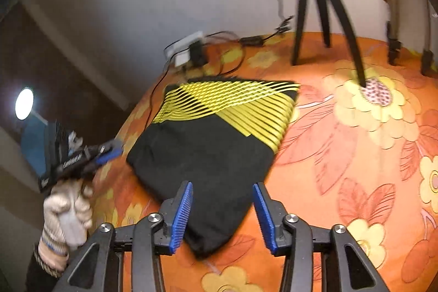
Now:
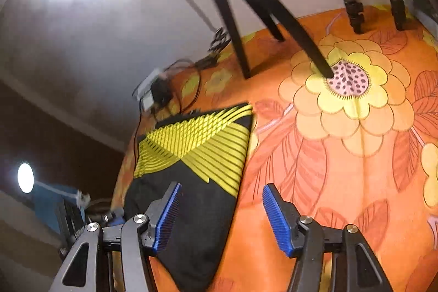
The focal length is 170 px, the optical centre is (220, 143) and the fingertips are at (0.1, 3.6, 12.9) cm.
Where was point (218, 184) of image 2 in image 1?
[259, 139]
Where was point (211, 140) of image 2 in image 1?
[255, 102]
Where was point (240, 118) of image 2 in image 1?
[288, 91]
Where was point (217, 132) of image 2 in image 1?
[263, 97]
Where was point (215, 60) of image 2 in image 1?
[262, 41]
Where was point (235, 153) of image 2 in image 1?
[279, 116]
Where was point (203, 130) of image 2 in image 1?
[248, 92]
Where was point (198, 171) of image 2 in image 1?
[237, 125]
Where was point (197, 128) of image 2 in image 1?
[242, 90]
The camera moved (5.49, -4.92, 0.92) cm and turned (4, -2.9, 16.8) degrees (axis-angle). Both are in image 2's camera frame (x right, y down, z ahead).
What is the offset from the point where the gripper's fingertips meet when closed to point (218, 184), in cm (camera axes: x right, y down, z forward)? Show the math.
Same point in image 1: (259, 139)
Lens distortion: small
Without the rotation = (259, 139) rotated by (-4, 2.9, -16.8) degrees = (267, 138)
Parallax in x = 267 - 218 = 49 px
Pixels from centre = 267 - 220 = 47 px
Depth = (focal length · move right - pixels from centre · move ahead) / parallax = (170 · 5.49 - 47 · 0.92) / 49 = (933.3 - 43.24) / 49 = 890.06 / 49 = 18.2 cm
Right of the camera = (x - centre x) · depth / focal length = (218 - 220) · 18.2 / 170 = -0.2 cm
Down from the camera = (y - centre y) · depth / focal length = (184 - 143) · 18.2 / 170 = 4.4 cm
Offset = (right, down, depth) - fingertips = (-0.2, 4.4, 18.2) - (0.1, 3.6, 12.9) = (-0.3, 0.8, 5.3) cm
Between the fingers? no
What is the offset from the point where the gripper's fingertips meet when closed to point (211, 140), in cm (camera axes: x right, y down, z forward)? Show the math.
Same point in image 1: (255, 102)
Lens distortion: small
Without the rotation = (255, 102) rotated by (-4, 2.9, -16.8) degrees = (252, 104)
Parallax in x = 252 - 211 = 41 px
Pixels from centre = 252 - 220 = 32 px
Depth = (focal length · move right - pixels from centre · move ahead) / parallax = (170 · 5.49 - 32 · 0.92) / 41 = (933.3 - 29.44) / 41 = 903.86 / 41 = 22.0 cm
Right of the camera = (x - centre x) · depth / focal length = (211 - 220) · 22.0 / 170 = -1.2 cm
Down from the camera = (y - centre y) · depth / focal length = (140 - 143) · 22.0 / 170 = -0.4 cm
Offset = (right, down, depth) - fingertips = (-1.2, -0.4, 22.0) - (0.1, 3.6, 12.9) = (-1.3, -4.0, 9.1) cm
Between the fingers? no
